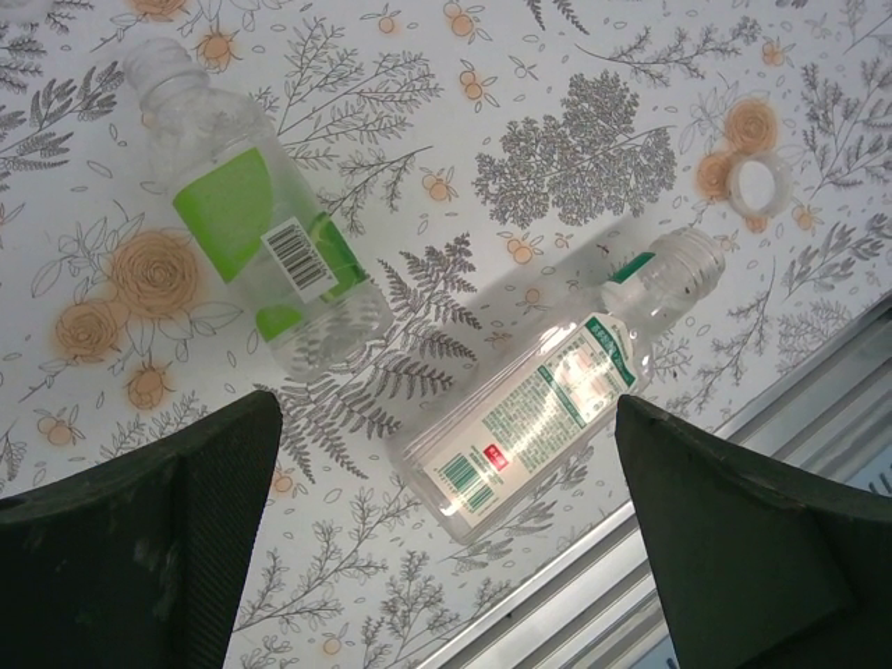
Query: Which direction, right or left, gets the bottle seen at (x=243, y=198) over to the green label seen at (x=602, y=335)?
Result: right
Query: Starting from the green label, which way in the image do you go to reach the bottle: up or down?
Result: up
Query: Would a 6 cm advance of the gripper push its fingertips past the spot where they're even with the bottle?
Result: No
